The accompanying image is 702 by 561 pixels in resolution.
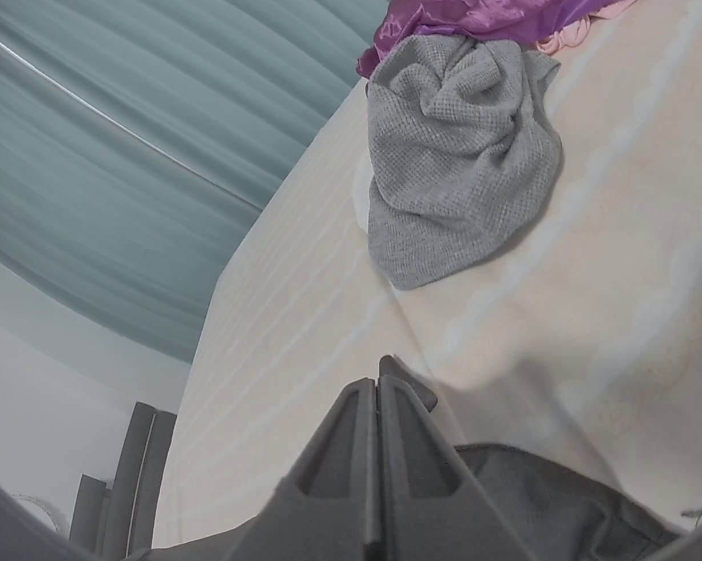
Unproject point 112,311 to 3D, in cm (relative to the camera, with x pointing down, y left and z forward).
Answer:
(30.2, 181.4, 193.7)

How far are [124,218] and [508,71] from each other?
1960mm

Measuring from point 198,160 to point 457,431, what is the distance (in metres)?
1.57

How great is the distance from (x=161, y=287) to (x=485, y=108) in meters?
2.17

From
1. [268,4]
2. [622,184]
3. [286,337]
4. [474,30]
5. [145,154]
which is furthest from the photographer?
[145,154]

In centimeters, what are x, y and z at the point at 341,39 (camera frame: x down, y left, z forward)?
(-104.6, 5.7, 103.7)

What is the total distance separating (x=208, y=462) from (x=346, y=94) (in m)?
1.40

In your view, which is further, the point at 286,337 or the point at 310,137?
the point at 310,137

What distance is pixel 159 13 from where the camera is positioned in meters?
0.83

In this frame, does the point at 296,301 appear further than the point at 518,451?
Yes

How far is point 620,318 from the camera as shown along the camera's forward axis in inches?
4.21

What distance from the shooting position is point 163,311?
1.99m

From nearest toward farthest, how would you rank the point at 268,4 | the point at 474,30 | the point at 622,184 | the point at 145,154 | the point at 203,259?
the point at 622,184 < the point at 474,30 < the point at 268,4 < the point at 145,154 < the point at 203,259

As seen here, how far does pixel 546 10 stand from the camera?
16.6 cm

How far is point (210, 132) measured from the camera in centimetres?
123.5

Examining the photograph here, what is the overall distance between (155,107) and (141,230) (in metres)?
0.74

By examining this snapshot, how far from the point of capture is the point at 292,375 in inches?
13.18

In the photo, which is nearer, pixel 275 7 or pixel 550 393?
pixel 550 393

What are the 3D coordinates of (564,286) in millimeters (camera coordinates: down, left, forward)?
(7, -113, 137)

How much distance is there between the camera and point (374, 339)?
24.6 cm

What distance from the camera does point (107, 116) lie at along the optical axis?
3.546 ft

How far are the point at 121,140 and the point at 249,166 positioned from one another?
71.6 cm

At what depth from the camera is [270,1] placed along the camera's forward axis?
89.0 cm
